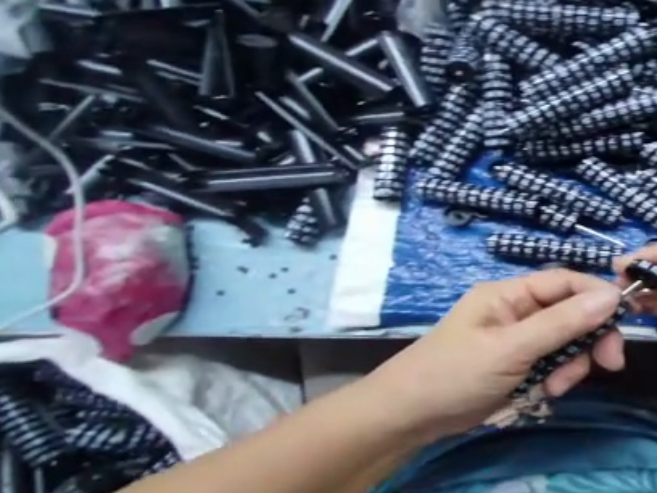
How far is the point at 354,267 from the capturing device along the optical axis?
398mm

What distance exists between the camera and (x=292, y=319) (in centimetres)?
41.9

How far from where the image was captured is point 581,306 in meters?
0.209

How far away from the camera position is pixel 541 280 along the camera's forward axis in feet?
0.786

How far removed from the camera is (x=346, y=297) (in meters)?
0.397

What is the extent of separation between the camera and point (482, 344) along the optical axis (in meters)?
0.216

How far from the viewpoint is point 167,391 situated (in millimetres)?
446

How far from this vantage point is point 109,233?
1.468 ft
